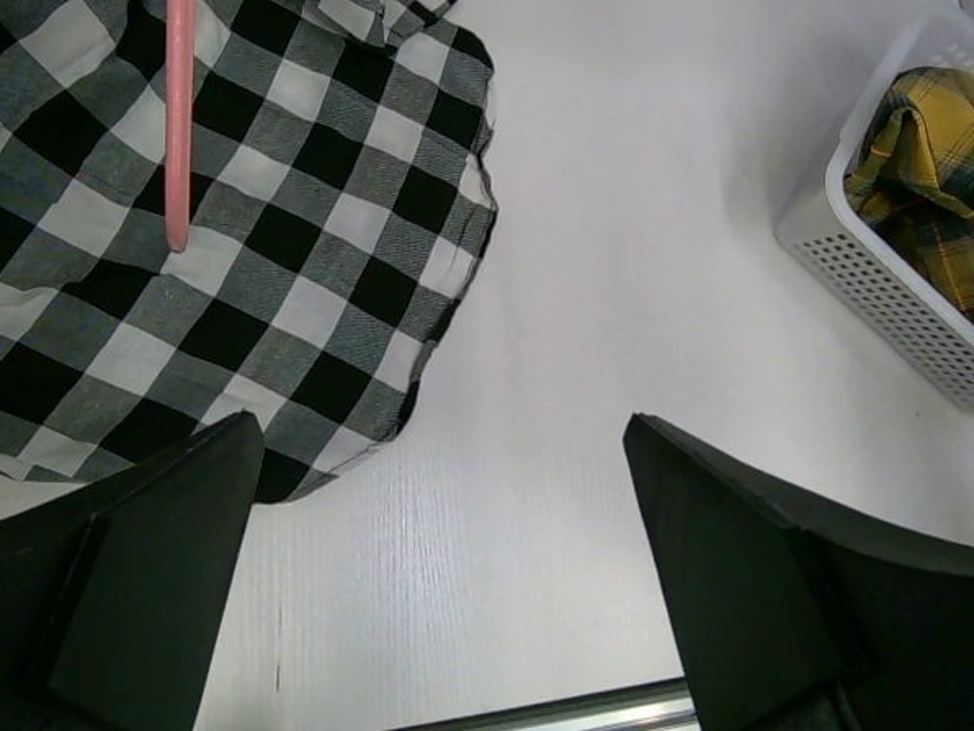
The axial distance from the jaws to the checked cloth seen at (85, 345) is 0.164 metres.
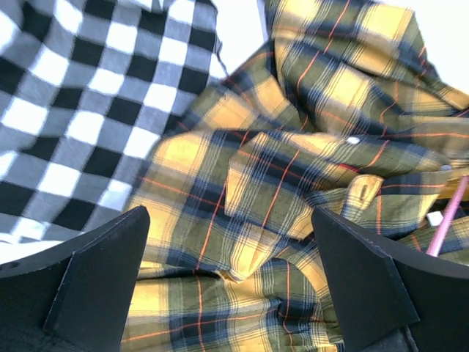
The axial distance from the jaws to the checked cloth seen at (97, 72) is 0.299 metres.
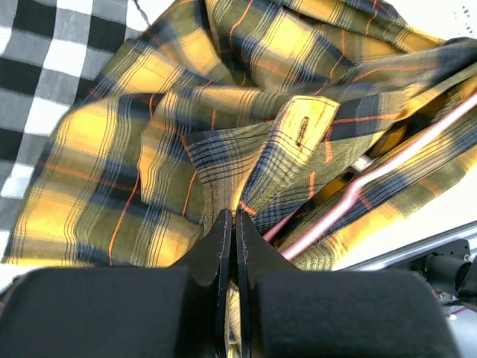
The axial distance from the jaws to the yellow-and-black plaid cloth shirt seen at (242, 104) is 0.116 metres.
